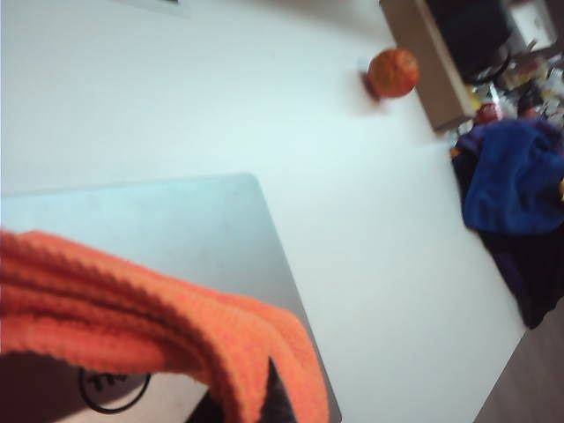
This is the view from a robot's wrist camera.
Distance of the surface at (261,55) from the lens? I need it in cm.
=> 47.2
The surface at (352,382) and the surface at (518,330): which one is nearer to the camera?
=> surface at (352,382)
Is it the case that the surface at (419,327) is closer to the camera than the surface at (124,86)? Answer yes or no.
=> no
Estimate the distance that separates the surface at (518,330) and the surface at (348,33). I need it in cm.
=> 61.8
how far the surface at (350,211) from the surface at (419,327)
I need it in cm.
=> 17.5
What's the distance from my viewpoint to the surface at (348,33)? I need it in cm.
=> 66.5
